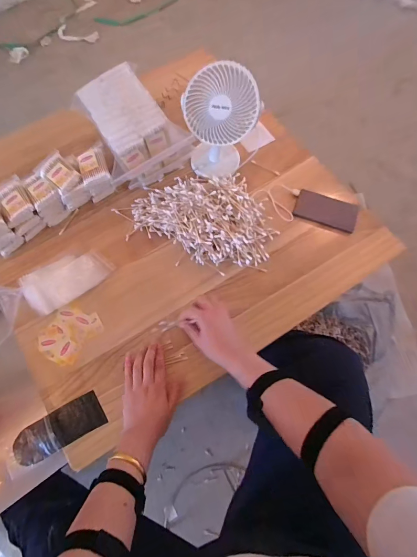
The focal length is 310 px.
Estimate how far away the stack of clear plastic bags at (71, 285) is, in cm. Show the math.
Endpoints: (26, 301), (104, 259)
Physical span ~ 18.2 cm
Span in pixels = sqrt((104 - 26)**2 + (301 - 259)**2) = 89 px
Distance = focal length * physical span / span in pixels = 310 * 18.2 / 89 = 63.4 cm
